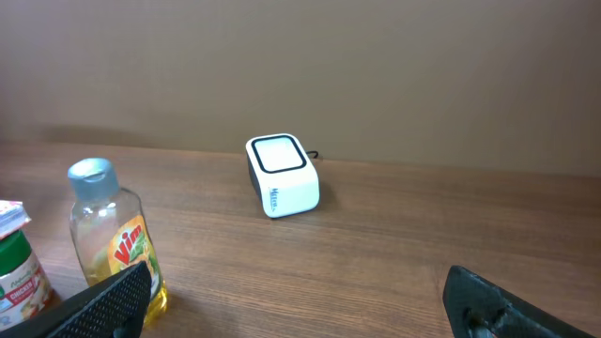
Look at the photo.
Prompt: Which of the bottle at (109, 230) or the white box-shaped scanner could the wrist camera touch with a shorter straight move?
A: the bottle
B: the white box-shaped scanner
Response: A: the bottle

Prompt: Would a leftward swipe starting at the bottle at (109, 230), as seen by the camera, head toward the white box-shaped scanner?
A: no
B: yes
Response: A: no

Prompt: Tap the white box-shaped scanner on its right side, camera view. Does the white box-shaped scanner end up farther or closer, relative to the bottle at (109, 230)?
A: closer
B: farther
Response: A: closer

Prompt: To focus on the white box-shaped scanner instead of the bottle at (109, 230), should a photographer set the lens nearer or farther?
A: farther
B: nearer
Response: A: farther

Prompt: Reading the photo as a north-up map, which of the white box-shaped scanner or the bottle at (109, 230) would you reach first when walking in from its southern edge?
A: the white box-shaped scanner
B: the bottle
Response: B: the bottle

